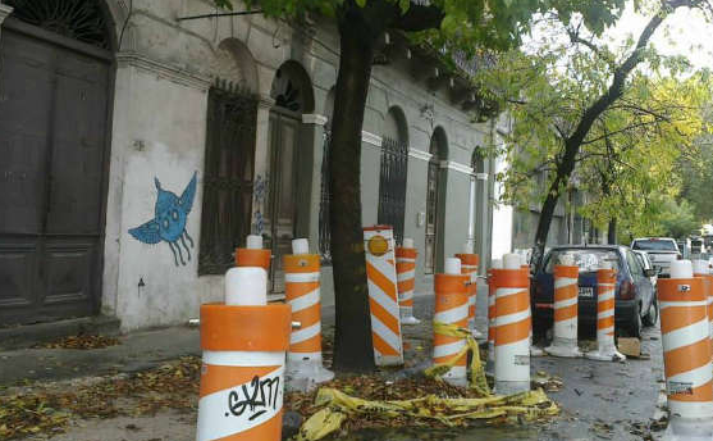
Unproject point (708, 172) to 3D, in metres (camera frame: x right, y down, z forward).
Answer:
(20.63, -2.81, 42.42)

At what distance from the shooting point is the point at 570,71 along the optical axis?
14.6m

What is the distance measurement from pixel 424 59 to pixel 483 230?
26.3 feet

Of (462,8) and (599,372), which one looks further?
(599,372)

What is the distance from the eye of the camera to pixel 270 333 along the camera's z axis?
243 centimetres

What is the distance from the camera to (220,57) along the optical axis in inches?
457

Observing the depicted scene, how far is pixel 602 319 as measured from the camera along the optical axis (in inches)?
378

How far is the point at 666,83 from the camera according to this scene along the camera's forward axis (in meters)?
14.8

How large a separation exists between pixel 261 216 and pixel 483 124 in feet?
42.0

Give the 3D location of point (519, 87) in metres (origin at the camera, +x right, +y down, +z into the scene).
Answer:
(3.33, -2.72, 14.86)

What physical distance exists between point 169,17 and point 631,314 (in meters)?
8.13

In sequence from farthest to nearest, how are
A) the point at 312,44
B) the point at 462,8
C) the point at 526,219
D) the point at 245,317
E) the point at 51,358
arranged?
the point at 526,219 > the point at 312,44 > the point at 51,358 > the point at 462,8 > the point at 245,317

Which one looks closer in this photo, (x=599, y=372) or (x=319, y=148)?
(x=599, y=372)

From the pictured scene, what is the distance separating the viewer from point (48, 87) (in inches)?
333

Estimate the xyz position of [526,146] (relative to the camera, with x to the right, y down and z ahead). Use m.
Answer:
(3.74, -1.62, 15.94)

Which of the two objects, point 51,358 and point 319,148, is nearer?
point 51,358

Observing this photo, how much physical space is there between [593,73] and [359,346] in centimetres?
878

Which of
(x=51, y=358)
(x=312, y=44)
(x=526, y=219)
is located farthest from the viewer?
(x=526, y=219)

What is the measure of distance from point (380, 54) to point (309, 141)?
2.76 metres

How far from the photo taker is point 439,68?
18.1m

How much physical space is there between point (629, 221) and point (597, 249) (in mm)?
6246

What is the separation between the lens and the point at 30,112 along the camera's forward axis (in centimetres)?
825

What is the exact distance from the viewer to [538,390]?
6690mm
